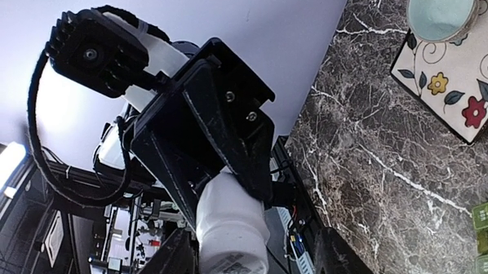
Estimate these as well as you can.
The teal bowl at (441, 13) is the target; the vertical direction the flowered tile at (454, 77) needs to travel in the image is up.
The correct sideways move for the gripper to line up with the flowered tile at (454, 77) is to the right.
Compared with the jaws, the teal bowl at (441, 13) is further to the right in the image.
